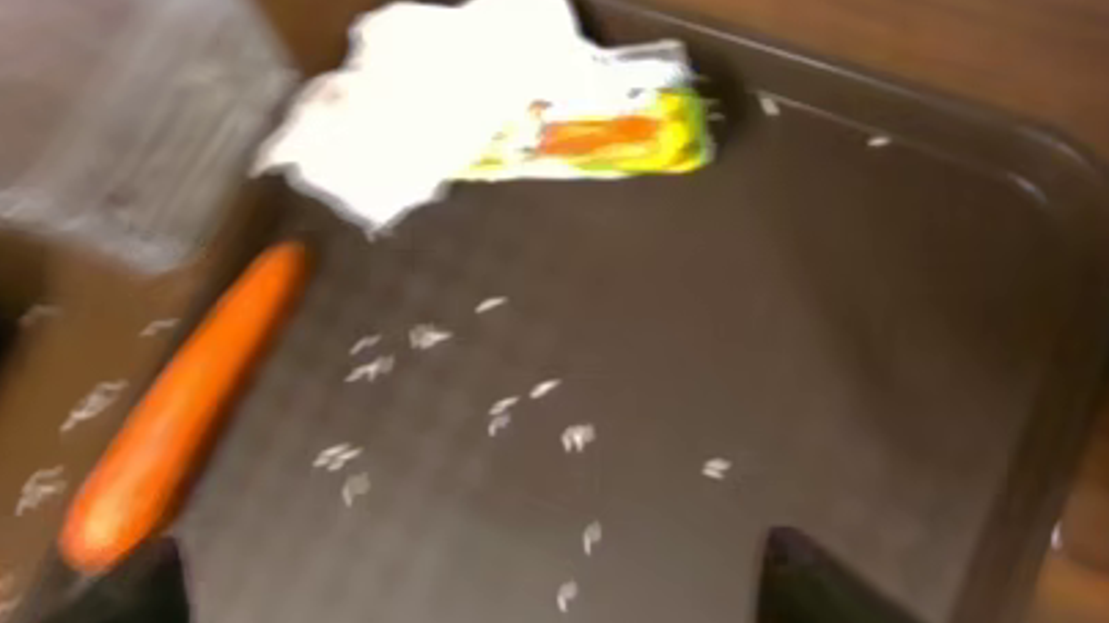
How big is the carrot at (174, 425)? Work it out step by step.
Physical size ≈ 14.1 cm
Endpoints: (80, 568), (296, 244)
Size in the image = √((296 − 80)² + (568 − 244)²) = 389 px
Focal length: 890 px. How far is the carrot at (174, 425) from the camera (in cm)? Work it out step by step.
Depth = focal length × physical size ÷ size in the image = 890 × 14.1 ÷ 389 = 32.3 cm
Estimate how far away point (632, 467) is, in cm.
30.3
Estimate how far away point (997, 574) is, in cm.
26.8
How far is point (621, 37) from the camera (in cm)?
35.6
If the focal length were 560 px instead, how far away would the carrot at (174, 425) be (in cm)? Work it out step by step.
Depth = focal length × physical size ÷ size in the image = 560 × 14.1 ÷ 389 = 20.3 cm
